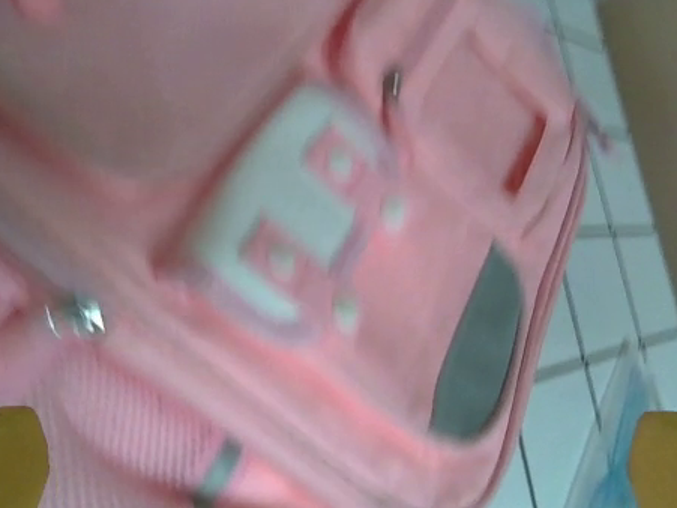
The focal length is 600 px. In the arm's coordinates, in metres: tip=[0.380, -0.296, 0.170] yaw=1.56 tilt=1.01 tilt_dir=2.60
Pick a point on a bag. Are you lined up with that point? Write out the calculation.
Bag: pixel (300, 158)
Going straight down, the gripper lands at: (74, 440)
Error right in the image ≈ 0.060 m
Error up in the image ≈ 0.106 m
Image right, in the arm's axes = (cos(yaw), sin(yaw)) = (cos(1.56), sin(1.56)) = (0.011, 1.000)
Image up, in the arm's axes = (-sin(yaw), cos(yaw)) = (-1.000, 0.011)
Move = error right · image right + error up · image up = 0.060 · (0.011, 1.000) + 0.106 · (-1.000, 0.011) = (-0.105, 0.061) m
Target = tip + move = (0.380, -0.296) + (-0.105, 0.061) = (0.275, -0.235) m
Length of the move = √((-0.105)² + 0.061²) = 0.121 m
Lined up (within 0.02 m)? 0.121 ≥ 0.02, so no
